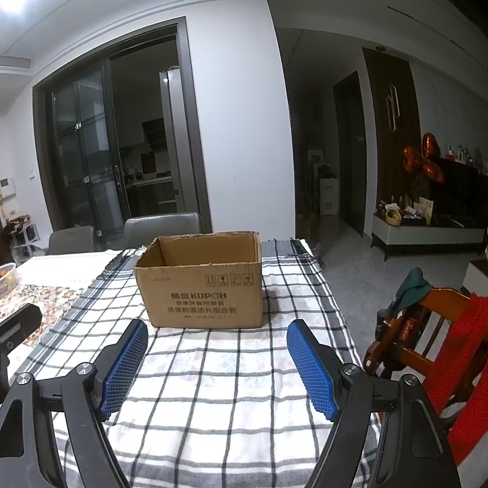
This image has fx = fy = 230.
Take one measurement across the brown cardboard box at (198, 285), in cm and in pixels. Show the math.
Actual size ≈ 20.3 cm
Edges: (197, 235), (199, 328)
Apparent size = √((199 - 197)² + (328 - 235)²) = 93 px
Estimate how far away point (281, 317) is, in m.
0.457
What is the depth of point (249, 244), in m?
0.507
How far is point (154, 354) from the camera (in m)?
0.400
